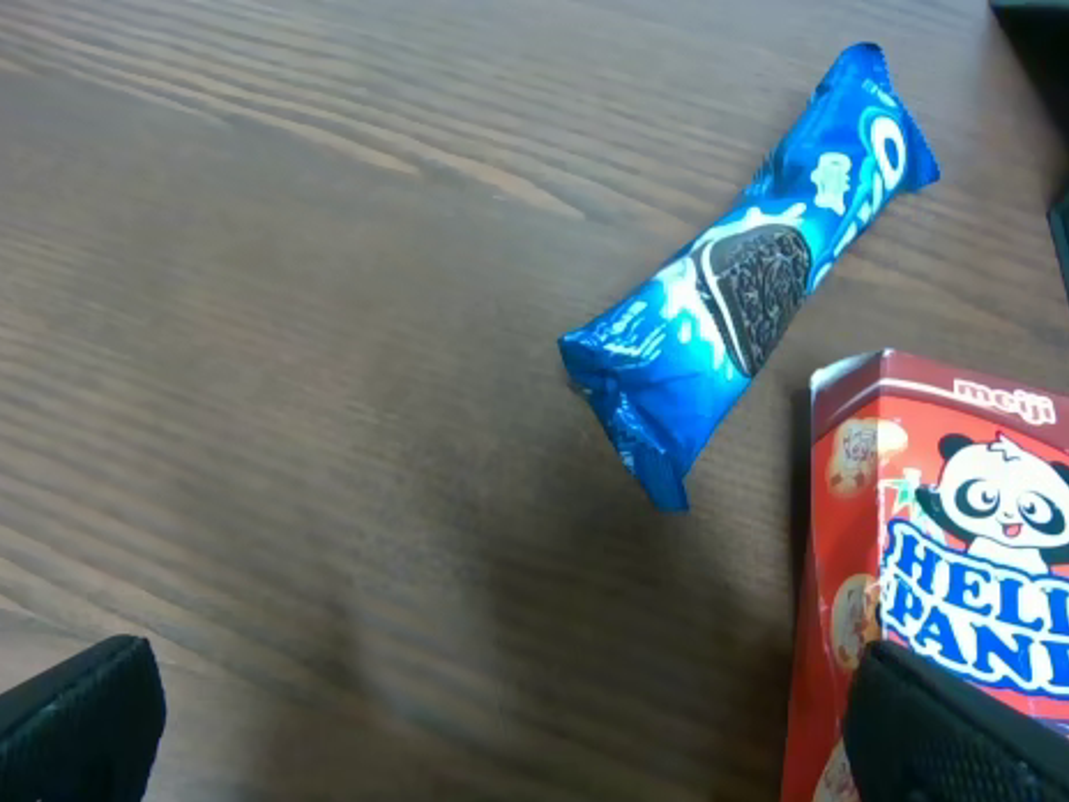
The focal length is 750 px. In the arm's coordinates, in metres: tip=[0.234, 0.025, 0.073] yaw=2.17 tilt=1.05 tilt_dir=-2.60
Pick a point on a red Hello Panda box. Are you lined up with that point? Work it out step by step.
Red Hello Panda box: at (975, 602)
Spot straight below the gripper: (453, 779)
Error right in the image ≈ 0.103 m
Error up in the image ≈ 0.028 m
Image right, in the arm's axes = (cos(yaw), sin(yaw)) = (cos(2.17), sin(2.17)) = (-0.564, 0.826)
Image up, in the arm's axes = (-sin(yaw), cos(yaw)) = (-0.826, -0.564)
Move = error right × image right + error up × image up = 0.103 × (-0.564, 0.826) + 0.028 × (-0.826, -0.564) = (-0.081, 0.069) m
Goal = tip + move = (0.234, 0.025) + (-0.081, 0.069) = (0.153, 0.094) m
Distance to move = √((-0.081)² + 0.069²) = 0.106 m
Lined up (within 0.02 m)? 0.106 ≥ 0.02, so no
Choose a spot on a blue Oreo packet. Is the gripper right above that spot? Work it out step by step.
Blue Oreo packet: at (747, 263)
Spot straight below the gripper: (453, 779)
Error right in the image ≈ 0.071 m
Error up in the image ≈ 0.120 m
Image right, in the arm's axes = (cos(yaw), sin(yaw)) = (cos(2.17), sin(2.17)) = (-0.564, 0.826)
Image up, in the arm's axes = (-sin(yaw), cos(yaw)) = (-0.826, -0.564)
Move = error right × image right + error up × image up = 0.071 × (-0.564, 0.826) + 0.120 × (-0.826, -0.564) = (-0.139, -0.009) m
Goal = tip + move = (0.234, 0.025) + (-0.139, -0.009) = (0.095, 0.016) m
Distance to move = √((-0.139)² + (-0.009)²) = 0.139 m
Lined up (within 0.02 m)? 0.139 ≥ 0.02, so no
